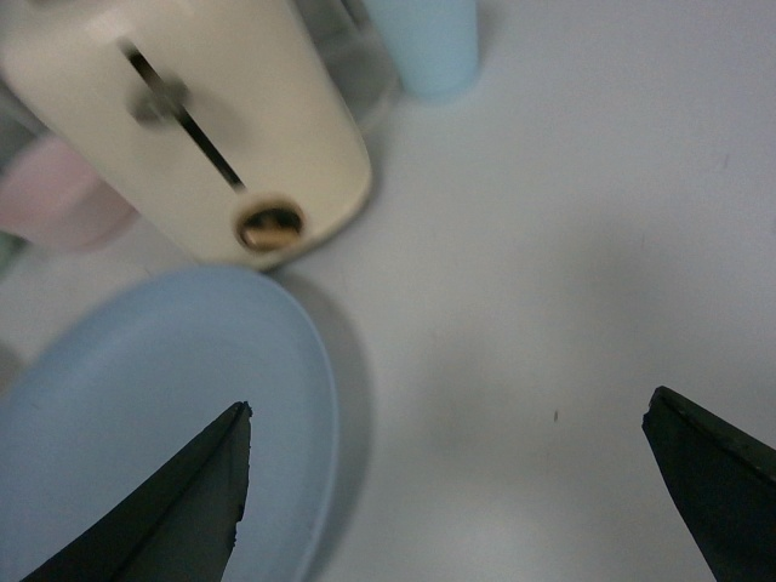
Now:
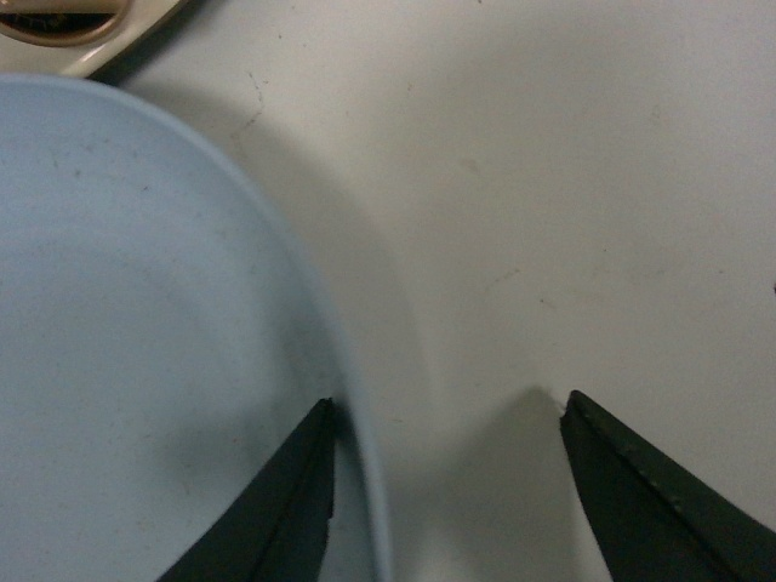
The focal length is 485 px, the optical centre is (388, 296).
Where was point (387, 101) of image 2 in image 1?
[408, 303]
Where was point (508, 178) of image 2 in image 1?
[454, 348]
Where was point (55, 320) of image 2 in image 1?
[234, 378]
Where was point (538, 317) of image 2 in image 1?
[454, 414]
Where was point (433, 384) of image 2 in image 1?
[400, 437]
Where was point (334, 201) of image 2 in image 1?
[374, 345]
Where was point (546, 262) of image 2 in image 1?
[462, 389]
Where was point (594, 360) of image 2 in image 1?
[474, 438]
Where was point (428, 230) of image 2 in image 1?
[413, 366]
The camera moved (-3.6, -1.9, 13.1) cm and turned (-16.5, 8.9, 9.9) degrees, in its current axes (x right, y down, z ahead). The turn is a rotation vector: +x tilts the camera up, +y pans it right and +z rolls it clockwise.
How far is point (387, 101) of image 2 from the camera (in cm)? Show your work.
Match in image 1: (408, 303)
Lens distortion: small
Corrected for the turn = (408, 303) rotated by (16.5, -8.9, -9.9) degrees = (320, 163)
Parallax in x = 320 - 387 = -67 px
Pixels from centre = 320 - 388 = -68 px
Depth = (focal length * move right - pixels from centre * move ahead) / parallax = (485 * (-3.6) - (-68) * 13.1) / (-67) = (-1746 - (-890.8)) / (-67) = -855.2 / (-67) = 12.8 cm
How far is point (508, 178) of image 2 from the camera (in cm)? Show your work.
Match in image 1: (454, 348)
Lens distortion: small
Corrected for the turn = (454, 348) rotated by (16.5, -8.9, -9.9) degrees = (374, 202)
Parallax in x = 374 - 508 = -134 px
Pixels from centre = 374 - 388 = -14 px
Depth = (focal length * move right - pixels from centre * move ahead) / parallax = (485 * (-3.6) - (-14) * 13.1) / (-134) = (-1746 - (-183.4)) / (-134) = -1562.6 / (-134) = 11.7 cm
